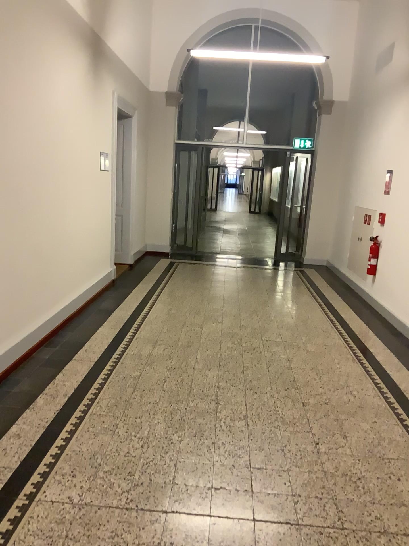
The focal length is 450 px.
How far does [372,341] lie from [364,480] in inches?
90.5

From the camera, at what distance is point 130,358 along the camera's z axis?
3766mm

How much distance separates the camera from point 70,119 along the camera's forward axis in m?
4.34

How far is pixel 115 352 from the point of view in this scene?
3.87 m

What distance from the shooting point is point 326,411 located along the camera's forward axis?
3086 mm

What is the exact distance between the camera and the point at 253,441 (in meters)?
2.69

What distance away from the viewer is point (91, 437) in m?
2.62

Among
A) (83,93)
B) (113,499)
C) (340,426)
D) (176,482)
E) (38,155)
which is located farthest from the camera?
(83,93)

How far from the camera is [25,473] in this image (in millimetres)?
2262

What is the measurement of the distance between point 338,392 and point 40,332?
2484 mm

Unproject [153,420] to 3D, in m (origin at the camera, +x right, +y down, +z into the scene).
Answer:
(-0.32, 0.96, 2.85)

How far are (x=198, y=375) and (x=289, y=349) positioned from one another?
42.3 inches

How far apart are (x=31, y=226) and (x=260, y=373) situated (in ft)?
7.09

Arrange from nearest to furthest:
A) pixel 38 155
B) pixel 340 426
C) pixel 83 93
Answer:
pixel 340 426
pixel 38 155
pixel 83 93

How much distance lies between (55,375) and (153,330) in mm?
1277

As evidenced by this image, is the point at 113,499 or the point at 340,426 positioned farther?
the point at 340,426

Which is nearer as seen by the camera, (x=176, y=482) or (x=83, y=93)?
(x=176, y=482)

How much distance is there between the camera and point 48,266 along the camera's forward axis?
4.00 m

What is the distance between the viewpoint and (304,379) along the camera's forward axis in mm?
3574

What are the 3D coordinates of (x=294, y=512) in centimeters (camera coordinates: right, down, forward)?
(42, 115, 212)

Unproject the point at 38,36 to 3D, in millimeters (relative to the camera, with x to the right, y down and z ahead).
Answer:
(-1286, -1792, 3525)

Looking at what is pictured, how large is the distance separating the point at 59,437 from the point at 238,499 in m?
1.09
